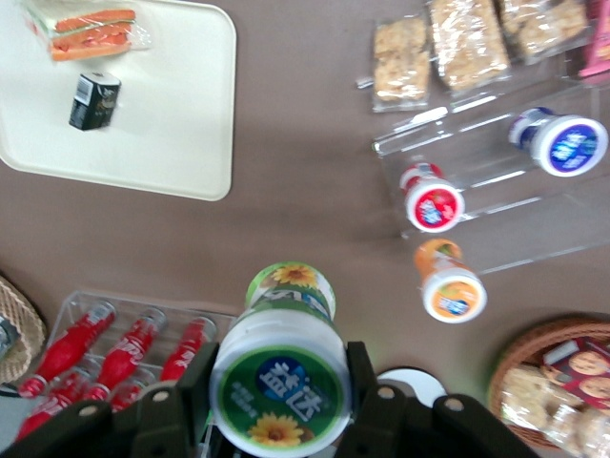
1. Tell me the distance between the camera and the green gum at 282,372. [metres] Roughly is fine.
0.13 m
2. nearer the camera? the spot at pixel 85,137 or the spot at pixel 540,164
the spot at pixel 540,164
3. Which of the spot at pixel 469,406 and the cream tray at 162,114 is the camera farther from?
the cream tray at 162,114
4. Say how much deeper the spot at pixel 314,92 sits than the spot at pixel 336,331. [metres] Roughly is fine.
0.35 m
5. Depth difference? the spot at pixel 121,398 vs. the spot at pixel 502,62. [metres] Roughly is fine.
0.13 m
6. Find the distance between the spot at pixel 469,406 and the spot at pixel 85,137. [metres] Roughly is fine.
0.63 m
